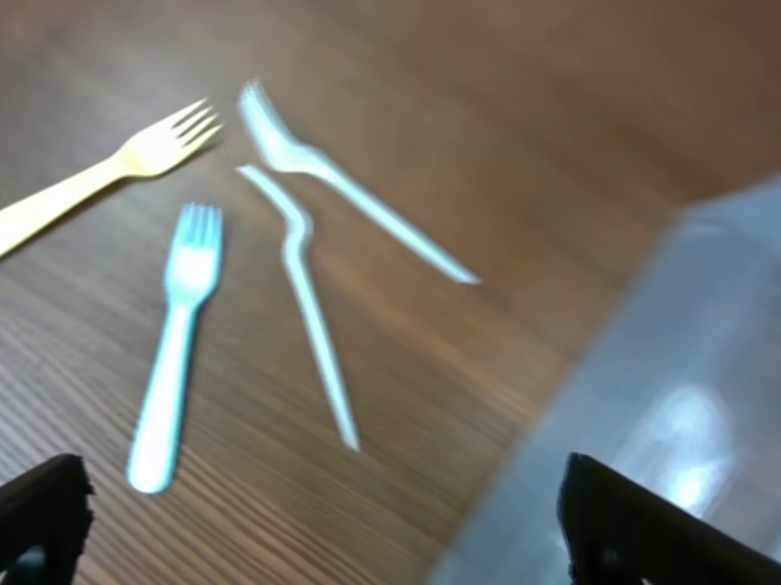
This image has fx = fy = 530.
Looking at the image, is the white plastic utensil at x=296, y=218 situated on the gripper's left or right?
left
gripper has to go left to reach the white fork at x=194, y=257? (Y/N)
Y
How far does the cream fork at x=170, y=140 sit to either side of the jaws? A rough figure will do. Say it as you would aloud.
eighty-eight millimetres left
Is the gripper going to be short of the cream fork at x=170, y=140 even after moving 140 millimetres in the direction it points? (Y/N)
Y
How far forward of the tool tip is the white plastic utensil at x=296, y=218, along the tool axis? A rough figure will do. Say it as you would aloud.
two hundred eighteen millimetres
